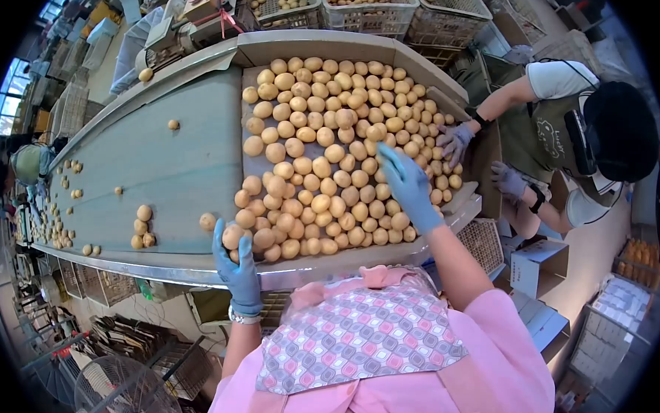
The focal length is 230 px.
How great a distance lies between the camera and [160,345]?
1.310 meters

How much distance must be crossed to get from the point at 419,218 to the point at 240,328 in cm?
40.6

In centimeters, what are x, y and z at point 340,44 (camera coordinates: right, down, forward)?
(2.7, -40.4, 46.5)

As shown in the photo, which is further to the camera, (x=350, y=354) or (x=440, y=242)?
(x=440, y=242)

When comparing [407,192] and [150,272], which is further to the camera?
[150,272]

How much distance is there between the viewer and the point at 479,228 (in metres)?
1.114

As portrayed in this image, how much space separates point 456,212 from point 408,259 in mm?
194

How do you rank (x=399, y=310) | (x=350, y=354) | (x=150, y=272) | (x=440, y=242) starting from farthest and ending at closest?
(x=150, y=272)
(x=440, y=242)
(x=399, y=310)
(x=350, y=354)

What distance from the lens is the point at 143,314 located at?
1.559 m

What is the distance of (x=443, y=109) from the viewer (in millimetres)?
610

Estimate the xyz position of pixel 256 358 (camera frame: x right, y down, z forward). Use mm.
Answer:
(-97, 199, 241)

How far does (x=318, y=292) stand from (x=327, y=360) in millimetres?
127

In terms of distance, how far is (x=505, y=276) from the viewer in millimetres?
1144

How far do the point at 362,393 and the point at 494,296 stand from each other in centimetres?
27.5

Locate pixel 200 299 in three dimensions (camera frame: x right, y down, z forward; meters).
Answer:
(-0.581, 0.416, 0.841)

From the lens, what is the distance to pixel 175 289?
0.981m

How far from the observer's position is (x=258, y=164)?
51.1 centimetres

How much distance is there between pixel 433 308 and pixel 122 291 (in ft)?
5.183

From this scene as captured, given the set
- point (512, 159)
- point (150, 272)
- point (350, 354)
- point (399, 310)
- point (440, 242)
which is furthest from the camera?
point (512, 159)

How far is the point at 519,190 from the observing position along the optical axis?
1.724ft

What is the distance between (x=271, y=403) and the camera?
16.2cm

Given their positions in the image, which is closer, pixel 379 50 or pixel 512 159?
pixel 379 50

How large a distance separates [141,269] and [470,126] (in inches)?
41.95
